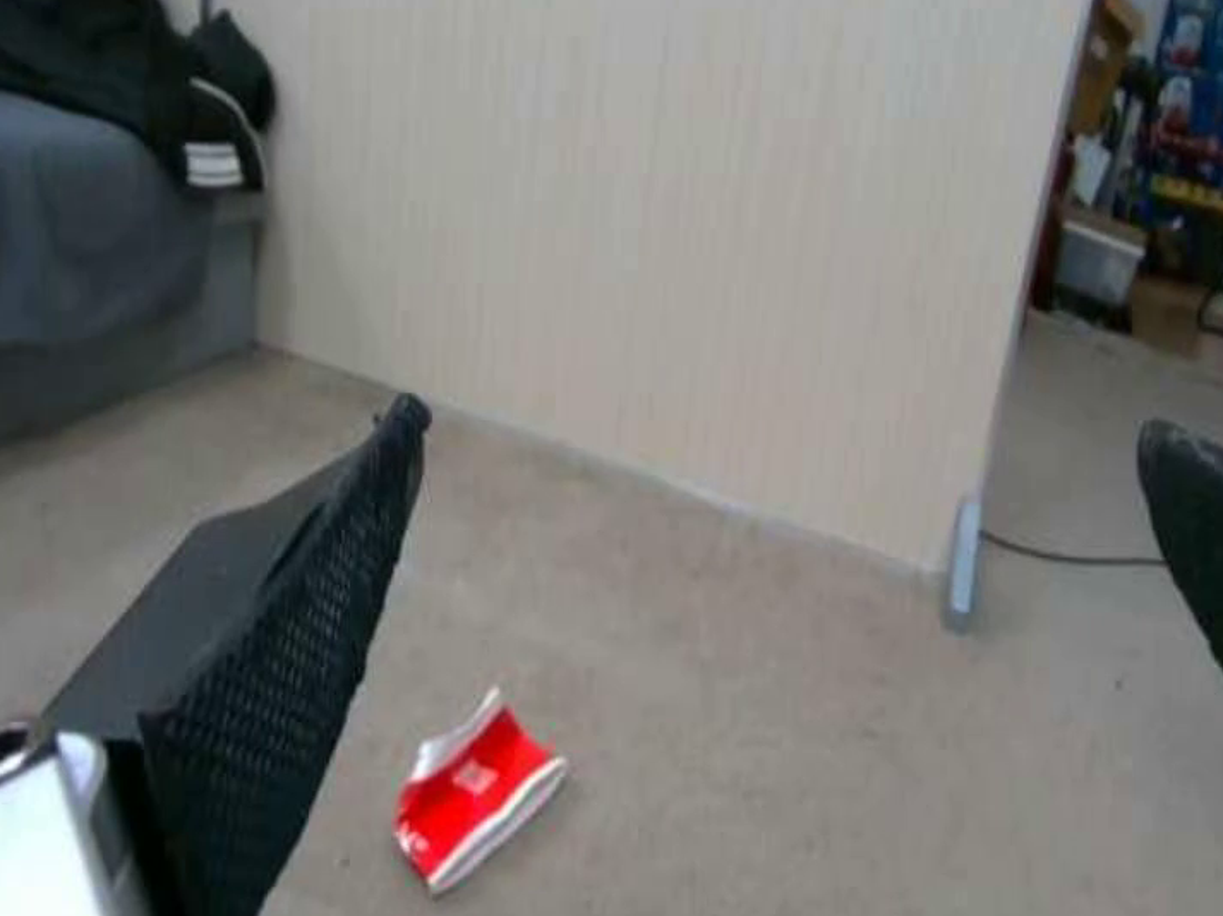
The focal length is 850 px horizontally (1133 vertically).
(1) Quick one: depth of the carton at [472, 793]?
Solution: About 70.3 cm
